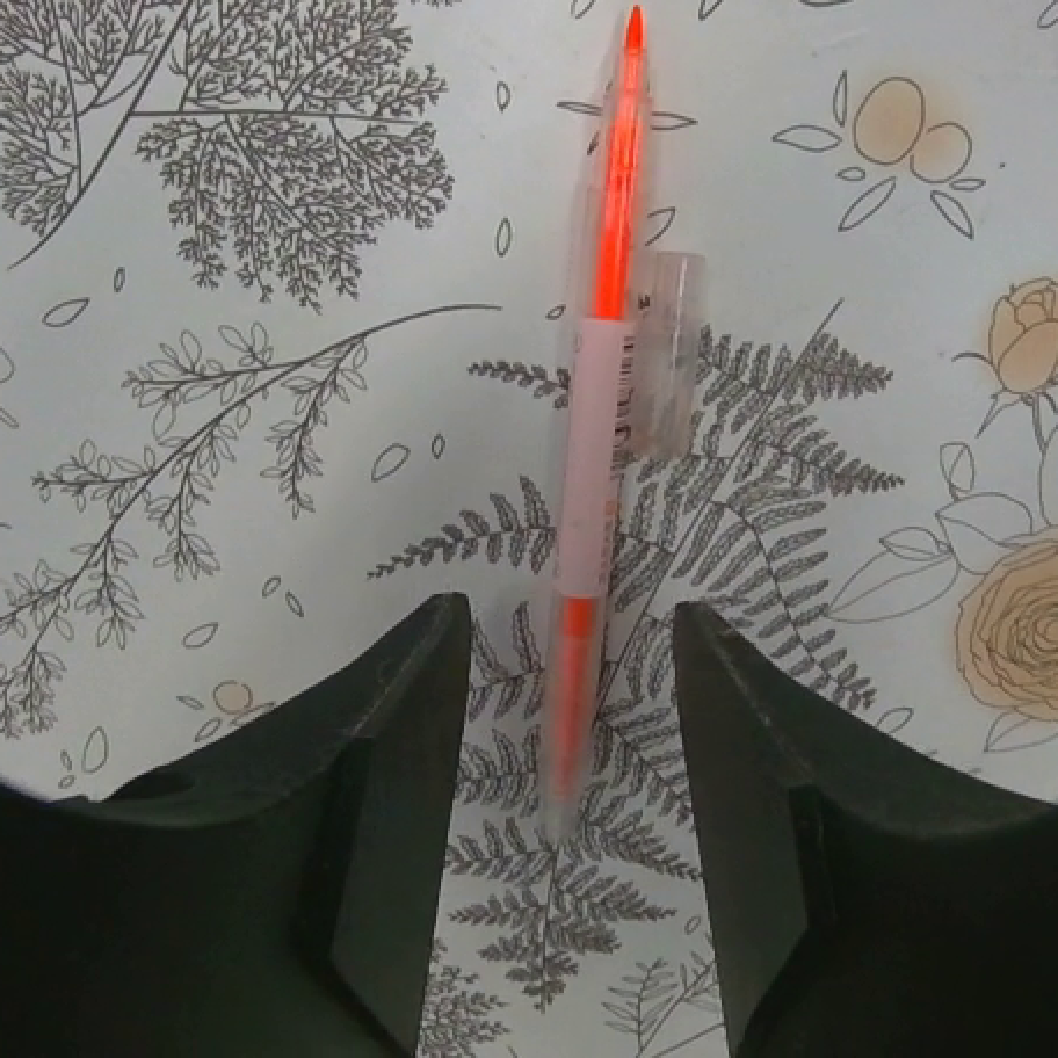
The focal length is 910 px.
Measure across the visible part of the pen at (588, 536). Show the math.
Real size ≈ 15.2 cm
Endpoints: (562, 836), (635, 7)
Apparent size = sqrt((635 - 562)^2 + (836 - 7)^2) = 832 px
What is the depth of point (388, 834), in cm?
8.7
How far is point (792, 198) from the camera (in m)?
0.147
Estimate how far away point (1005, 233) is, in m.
0.148
